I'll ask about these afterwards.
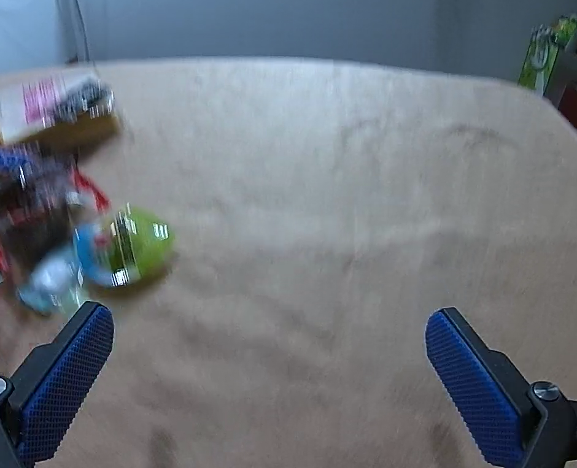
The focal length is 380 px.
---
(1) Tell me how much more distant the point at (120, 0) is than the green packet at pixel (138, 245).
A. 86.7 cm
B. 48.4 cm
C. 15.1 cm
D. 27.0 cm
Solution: B.
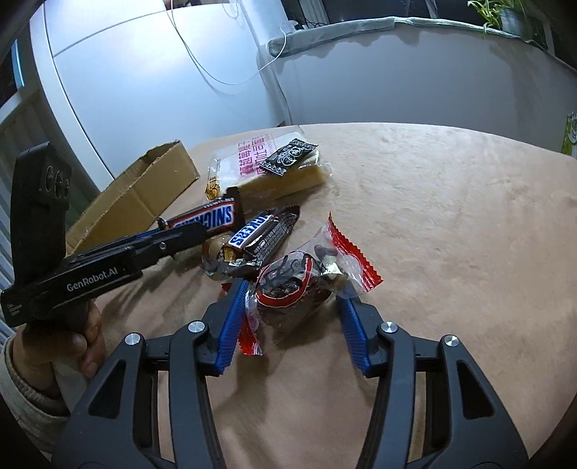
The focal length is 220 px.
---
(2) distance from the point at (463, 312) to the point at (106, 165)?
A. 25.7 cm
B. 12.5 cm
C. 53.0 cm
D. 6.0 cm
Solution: C.
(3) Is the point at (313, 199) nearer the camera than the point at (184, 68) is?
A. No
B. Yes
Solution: B.
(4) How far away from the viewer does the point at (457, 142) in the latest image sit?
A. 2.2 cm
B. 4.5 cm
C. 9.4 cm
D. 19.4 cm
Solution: D.
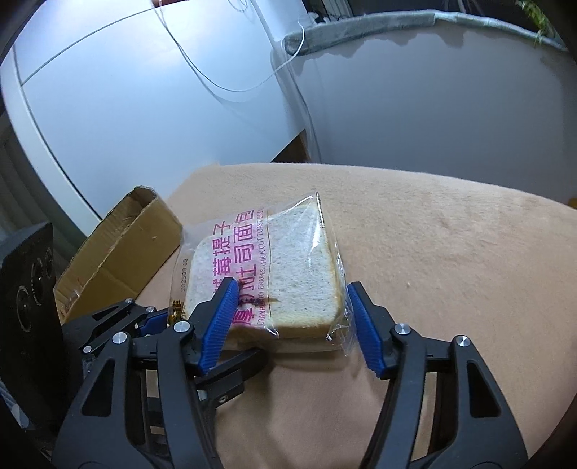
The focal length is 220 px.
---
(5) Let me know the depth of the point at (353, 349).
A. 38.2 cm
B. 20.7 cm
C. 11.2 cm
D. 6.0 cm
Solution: C.
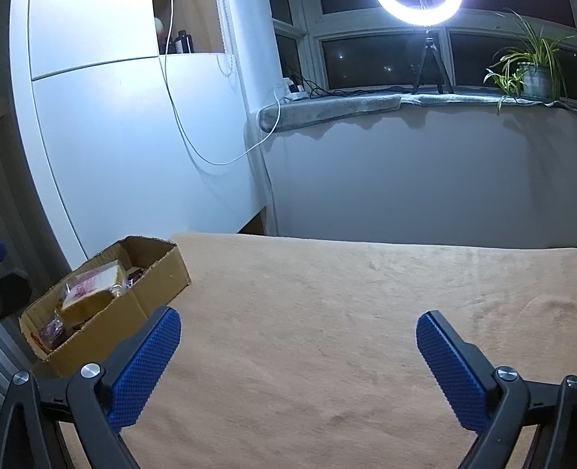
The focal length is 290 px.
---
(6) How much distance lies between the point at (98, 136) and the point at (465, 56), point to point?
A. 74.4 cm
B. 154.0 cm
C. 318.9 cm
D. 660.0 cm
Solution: B.
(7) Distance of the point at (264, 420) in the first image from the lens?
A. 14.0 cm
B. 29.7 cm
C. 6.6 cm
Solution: A.
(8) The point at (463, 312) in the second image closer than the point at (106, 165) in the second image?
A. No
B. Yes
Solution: B.
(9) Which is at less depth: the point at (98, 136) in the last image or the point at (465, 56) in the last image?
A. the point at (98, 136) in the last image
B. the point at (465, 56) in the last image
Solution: A.
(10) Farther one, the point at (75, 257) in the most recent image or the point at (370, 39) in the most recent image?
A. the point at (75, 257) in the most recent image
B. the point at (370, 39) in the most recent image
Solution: B.
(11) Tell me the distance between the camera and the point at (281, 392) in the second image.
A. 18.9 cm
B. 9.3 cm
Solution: B.
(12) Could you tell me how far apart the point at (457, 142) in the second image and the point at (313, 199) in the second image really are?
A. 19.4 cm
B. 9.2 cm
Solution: A.
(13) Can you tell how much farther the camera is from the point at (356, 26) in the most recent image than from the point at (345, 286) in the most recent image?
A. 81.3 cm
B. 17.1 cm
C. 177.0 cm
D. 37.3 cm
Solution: A.
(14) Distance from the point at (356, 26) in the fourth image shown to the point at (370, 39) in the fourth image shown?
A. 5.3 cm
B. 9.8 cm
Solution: B.
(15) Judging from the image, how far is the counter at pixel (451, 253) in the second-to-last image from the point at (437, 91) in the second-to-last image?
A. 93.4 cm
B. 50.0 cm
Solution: B.
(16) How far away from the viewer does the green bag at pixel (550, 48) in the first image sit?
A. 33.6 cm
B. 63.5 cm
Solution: B.
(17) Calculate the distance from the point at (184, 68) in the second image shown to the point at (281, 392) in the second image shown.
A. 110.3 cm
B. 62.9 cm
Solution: B.
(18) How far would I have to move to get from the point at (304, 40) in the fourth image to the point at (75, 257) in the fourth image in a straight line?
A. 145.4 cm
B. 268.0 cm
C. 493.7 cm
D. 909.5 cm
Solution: A.
